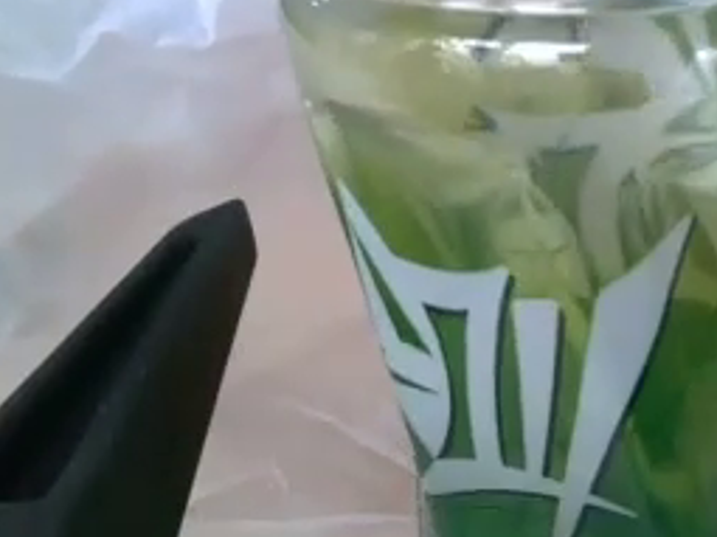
Input: Quick one: point <9, 91> or point <175, 392>, which is farther out from the camera?
Output: Point <9, 91>
Input: I want to know how far point <175, 392> is from point <172, 80>. Roughly is fine.
Output: Roughly 14cm
Input: What's the camera depth reading for point <355, 487>? Roughly is fine.
Output: Roughly 23cm
Input: What's the depth to point <113, 139>? Roughly is fine.
Output: Roughly 24cm
Input: What's the depth of point <26, 257> in this frame? Roughly is fine.
Output: Roughly 24cm
Input: Estimate how far from the lens point <175, 158> is. Roughly is fine.
Output: Roughly 24cm
Input: Looking at this photo, what's the depth of point <172, 80>? Roughly is fine.
Output: Roughly 23cm
